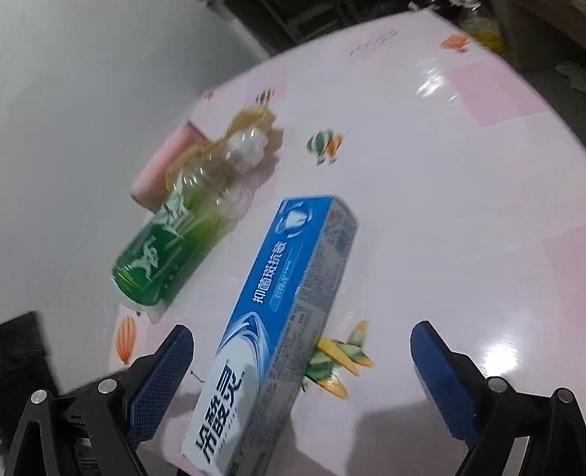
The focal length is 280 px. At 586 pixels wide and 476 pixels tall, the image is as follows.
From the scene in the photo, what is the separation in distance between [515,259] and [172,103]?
76.2 centimetres

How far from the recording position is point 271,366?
14.4 cm

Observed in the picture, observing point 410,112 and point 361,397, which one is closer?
point 361,397

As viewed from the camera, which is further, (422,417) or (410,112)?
(410,112)

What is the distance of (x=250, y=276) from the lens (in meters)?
0.19

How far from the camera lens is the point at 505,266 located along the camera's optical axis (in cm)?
12.5

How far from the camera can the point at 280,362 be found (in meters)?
0.15

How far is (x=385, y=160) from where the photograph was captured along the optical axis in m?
0.21

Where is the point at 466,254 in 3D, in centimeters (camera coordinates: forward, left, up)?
(14.3, -10.1, -0.8)

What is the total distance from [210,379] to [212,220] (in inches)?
6.28

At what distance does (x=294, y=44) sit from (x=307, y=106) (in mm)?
1396

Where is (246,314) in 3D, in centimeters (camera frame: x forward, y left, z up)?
(17.1, 3.0, -4.8)

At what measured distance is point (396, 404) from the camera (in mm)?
125

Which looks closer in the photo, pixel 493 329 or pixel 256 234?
pixel 493 329

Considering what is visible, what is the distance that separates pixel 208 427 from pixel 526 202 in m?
0.24

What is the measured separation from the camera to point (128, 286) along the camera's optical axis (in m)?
0.26

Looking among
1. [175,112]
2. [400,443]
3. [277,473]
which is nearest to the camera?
[400,443]

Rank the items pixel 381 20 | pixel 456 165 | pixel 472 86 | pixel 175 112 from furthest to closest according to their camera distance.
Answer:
pixel 175 112, pixel 381 20, pixel 472 86, pixel 456 165

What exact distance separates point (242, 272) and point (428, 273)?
0.16 metres

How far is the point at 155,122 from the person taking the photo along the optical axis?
0.57 meters

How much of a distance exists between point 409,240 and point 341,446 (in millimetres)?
134

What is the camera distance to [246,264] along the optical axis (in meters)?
0.25

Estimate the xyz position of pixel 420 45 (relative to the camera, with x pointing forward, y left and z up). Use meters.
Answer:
(0.266, -0.157, 0.244)
